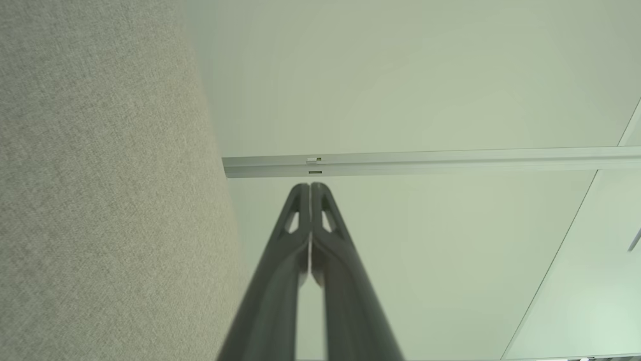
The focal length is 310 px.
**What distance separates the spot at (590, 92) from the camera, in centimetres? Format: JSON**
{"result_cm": 67.3}

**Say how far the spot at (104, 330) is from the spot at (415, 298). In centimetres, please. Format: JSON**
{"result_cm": 102.5}

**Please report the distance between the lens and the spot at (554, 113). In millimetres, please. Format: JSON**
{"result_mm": 702}

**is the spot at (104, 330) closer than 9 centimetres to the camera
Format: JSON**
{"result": false}

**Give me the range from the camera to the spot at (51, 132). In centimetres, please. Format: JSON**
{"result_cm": 14.9}

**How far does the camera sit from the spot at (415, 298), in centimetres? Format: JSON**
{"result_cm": 105.4}

